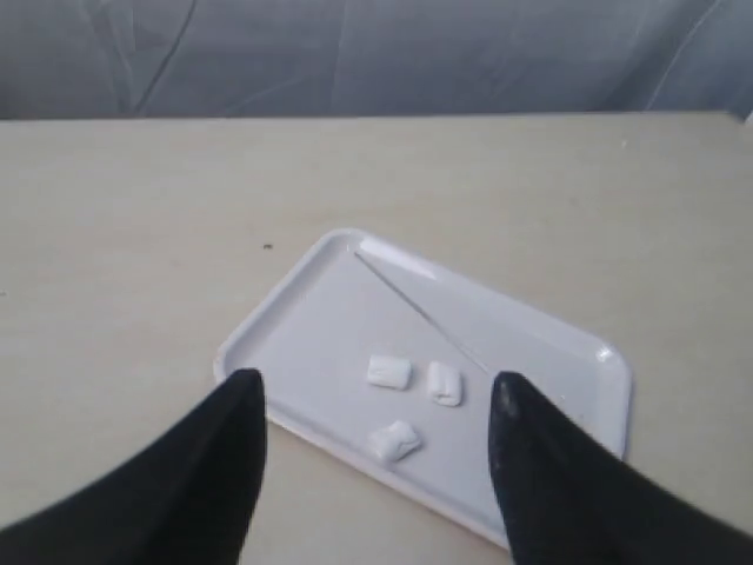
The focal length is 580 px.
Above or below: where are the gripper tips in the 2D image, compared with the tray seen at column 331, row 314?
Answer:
below
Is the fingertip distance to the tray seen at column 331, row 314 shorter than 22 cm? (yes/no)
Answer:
no
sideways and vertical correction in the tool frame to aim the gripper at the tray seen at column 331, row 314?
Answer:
3.4 cm to the left, 11.6 cm down
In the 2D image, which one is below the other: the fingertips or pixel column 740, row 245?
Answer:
the fingertips
